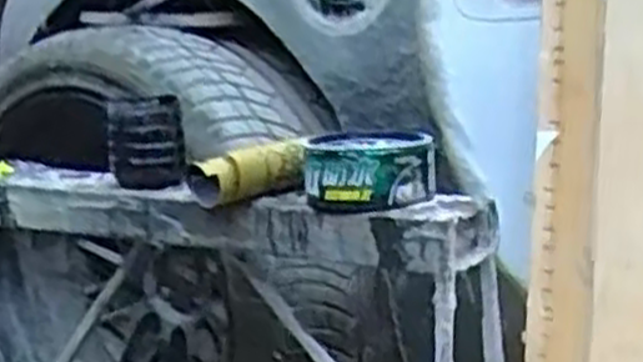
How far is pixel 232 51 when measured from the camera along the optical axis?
1.26 meters

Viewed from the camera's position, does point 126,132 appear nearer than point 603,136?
No

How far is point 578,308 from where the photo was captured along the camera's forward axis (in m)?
0.84

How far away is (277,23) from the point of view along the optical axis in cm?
121.3

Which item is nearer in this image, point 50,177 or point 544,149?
point 544,149

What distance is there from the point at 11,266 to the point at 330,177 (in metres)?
0.78

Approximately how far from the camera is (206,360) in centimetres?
144.2

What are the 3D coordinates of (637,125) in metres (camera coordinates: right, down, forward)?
(0.266, -0.049, 0.803)

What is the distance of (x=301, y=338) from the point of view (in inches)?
38.43

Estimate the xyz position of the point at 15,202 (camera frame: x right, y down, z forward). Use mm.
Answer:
(-319, 26, 1117)

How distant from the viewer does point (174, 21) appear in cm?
132.1

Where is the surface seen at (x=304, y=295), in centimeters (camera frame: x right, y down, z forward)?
(-2.0, 13.9, 120.0)

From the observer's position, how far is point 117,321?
1.54 m

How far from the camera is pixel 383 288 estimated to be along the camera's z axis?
1.13 m

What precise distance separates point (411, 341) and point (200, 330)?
1.277 feet

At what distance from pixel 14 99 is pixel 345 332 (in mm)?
575

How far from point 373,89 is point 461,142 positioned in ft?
0.38

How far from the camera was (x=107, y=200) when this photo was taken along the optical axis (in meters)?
1.04

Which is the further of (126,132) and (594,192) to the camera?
(126,132)

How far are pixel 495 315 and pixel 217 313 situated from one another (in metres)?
0.63

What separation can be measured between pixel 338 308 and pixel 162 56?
360mm
